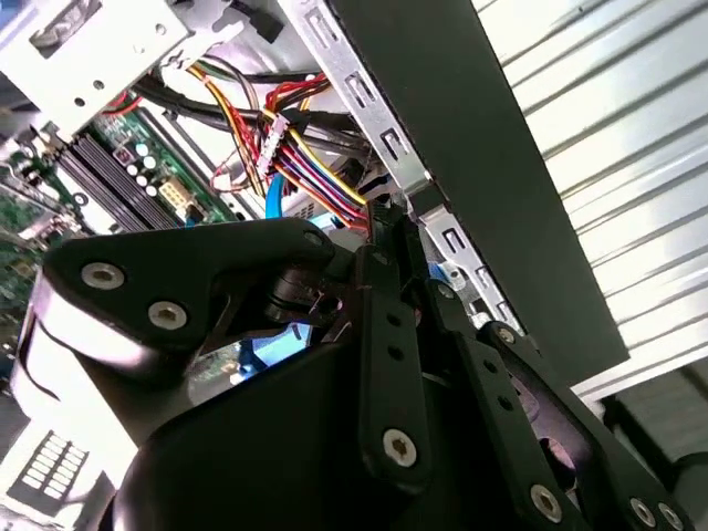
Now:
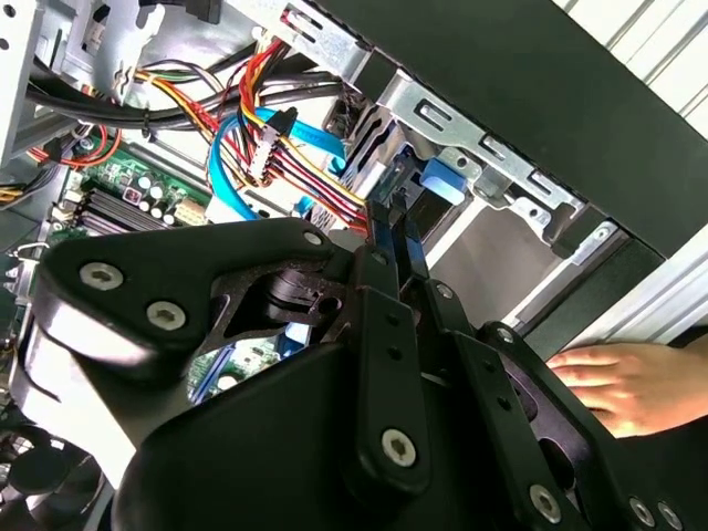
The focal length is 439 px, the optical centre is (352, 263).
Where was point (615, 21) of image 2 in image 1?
[575, 180]
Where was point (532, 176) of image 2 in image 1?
[499, 304]
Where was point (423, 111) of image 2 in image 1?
[447, 234]
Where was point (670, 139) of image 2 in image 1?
[595, 314]
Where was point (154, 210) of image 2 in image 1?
[140, 177]
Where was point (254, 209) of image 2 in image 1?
[233, 210]
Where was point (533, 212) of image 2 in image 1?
hidden
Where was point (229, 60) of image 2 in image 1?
[269, 77]
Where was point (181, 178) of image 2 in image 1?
[177, 157]
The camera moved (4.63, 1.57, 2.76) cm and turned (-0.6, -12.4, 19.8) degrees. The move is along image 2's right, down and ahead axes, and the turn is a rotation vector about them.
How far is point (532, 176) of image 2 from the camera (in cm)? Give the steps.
Same point in image 1: (499, 304)
Lens distortion: small
Without the rotation = (499, 304) rotated by (0.6, 12.4, -19.8) degrees = (618, 228)
Disparity in x = 618 - 532 = 86 px
Pixels from centre = 618 - 352 = 266 px
Depth = (focal length * move right - pixels from centre * move ahead) / disparity = (439 * 4.63 - 266 * 2.76) / 86 = (2032.57 - 734.16) / 86 = 1298.41 / 86 = 15.1 cm
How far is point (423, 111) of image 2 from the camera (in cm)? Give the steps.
Same point in image 1: (447, 234)
Lens distortion: small
Without the rotation = (447, 234) rotated by (0.6, 12.4, -19.8) degrees = (533, 177)
Disparity in x = 533 - 423 = 110 px
Pixels from centre = 533 - 352 = 181 px
Depth = (focal length * move right - pixels from centre * move ahead) / disparity = (439 * 4.63 - 181 * 2.76) / 110 = (2032.57 - 499.56) / 110 = 1533.01 / 110 = 13.9 cm
